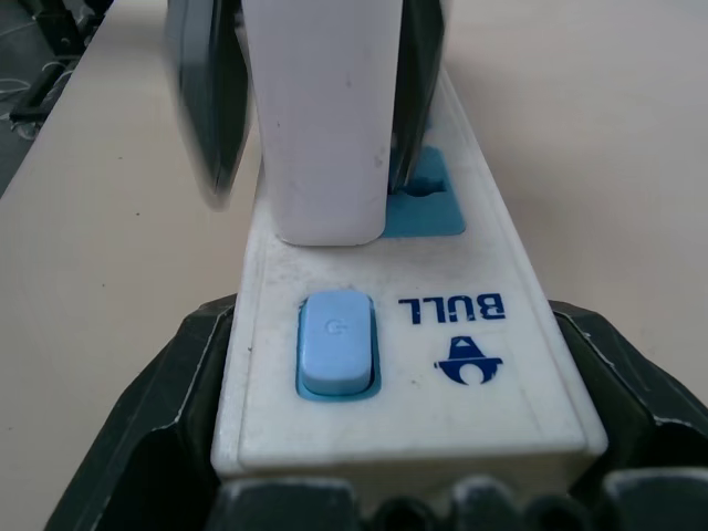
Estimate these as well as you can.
Say the depth of the power strip at x=443, y=333. In centimetres, please.
Approx. 7.1 cm.
What's the depth of pixel x=385, y=392 in this frame? In centimetres, please.
Approx. 6.5 cm.
how far is the power strip at x=443, y=333 from pixel x=354, y=59 in real life
In centimetres, please.
Approx. 4.5 cm.
What distance is pixel x=602, y=345 from the camera at? In centimetres, please.
Approx. 6.9 cm.
Pixel x=612, y=393 and pixel x=293, y=248: which of them is farther from the lens?
Pixel x=293, y=248.
How far would I have to move to get from pixel x=539, y=365 to pixel x=279, y=325 in a straight line? In centimetres, please.
Approx. 4.2 cm.
From where this photo was taken, how far away is pixel x=539, y=365? In centimetres, please.
Approx. 6.8 cm.
